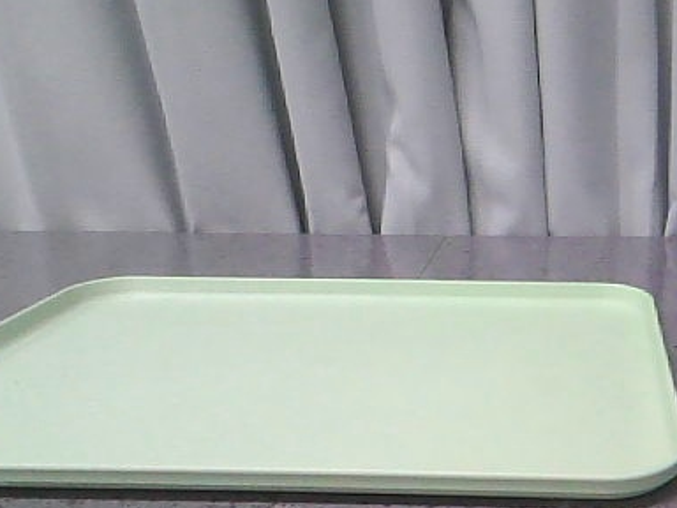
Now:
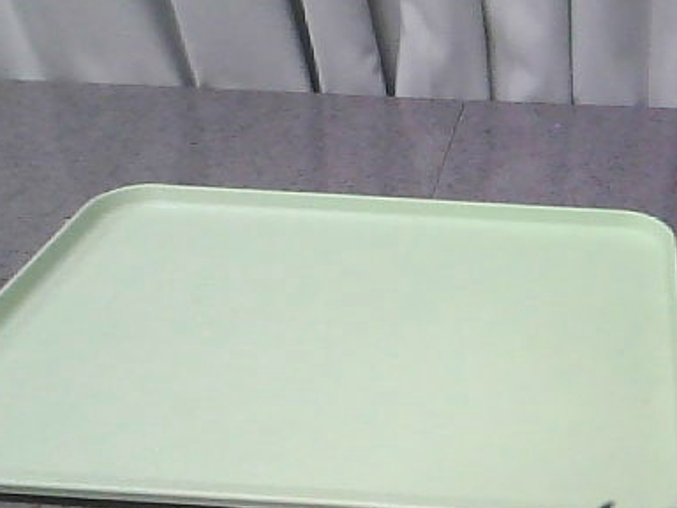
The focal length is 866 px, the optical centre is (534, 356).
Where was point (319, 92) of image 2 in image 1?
[307, 232]
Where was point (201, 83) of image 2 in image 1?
[194, 228]
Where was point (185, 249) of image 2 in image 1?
[161, 319]
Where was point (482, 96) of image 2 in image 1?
[463, 231]
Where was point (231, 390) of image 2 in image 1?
[192, 407]
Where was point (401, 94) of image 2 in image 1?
[385, 231]
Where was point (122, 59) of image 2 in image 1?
[121, 208]
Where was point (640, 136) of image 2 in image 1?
[615, 251]
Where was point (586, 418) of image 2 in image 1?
[569, 421]
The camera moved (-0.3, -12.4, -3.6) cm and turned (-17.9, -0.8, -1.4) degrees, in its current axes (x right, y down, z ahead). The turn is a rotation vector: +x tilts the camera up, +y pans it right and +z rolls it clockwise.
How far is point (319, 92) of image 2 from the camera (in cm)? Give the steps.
In image 1: (307, 232)
Lens distortion: small
Corrected for the turn = (307, 232) rotated by (17.9, 0.8, 1.4) degrees = (304, -72)
Disparity in y = -72 − 92 = -164 px
Pixels from centre = -72 − 356 = -428 px
Depth = (focal length × move down − pixels from centre × move ahead) / disparity = (866 × (-12.4) − (-428) × (-3.6)) / (-164) = (-10738.4 − 1540.8) / (-164) = -12279.2 / (-164) = 74.9 cm
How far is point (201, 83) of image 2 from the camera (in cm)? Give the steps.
In image 1: (194, 228)
Lens distortion: small
Corrected for the turn = (194, 228) rotated by (17.9, 0.8, 1.4) degrees = (180, -80)
Disparity in y = -80 − 83 = -163 px
Pixels from centre = -80 − 356 = -436 px
Depth = (focal length × move down − pixels from centre × move ahead) / disparity = (866 × (-12.4) − (-436) × (-3.6)) / (-163) = (-10738.4 − 1569.6) / (-163) = -12308 / (-163) = 75.5 cm
